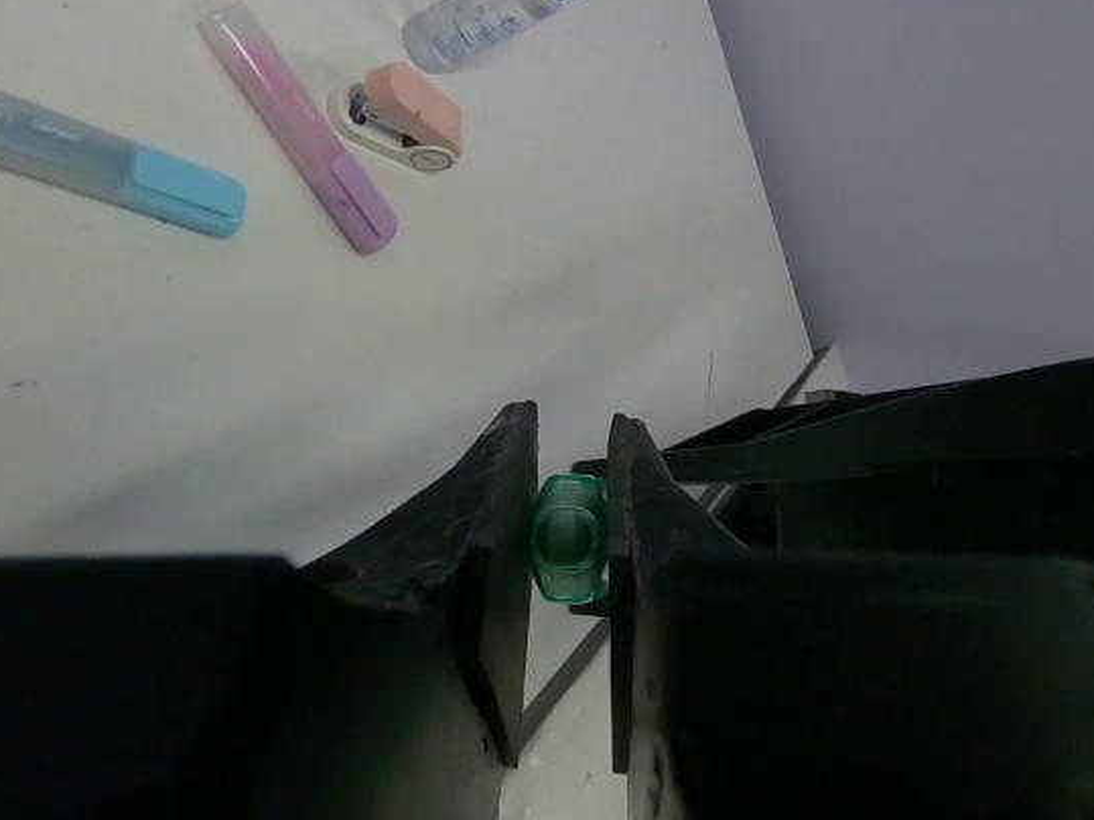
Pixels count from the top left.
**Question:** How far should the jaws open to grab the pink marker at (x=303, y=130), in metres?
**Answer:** around 0.022m

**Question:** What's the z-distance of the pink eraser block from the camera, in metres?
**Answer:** around 0.371m

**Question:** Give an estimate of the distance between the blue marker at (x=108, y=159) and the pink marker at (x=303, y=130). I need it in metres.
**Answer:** around 0.087m

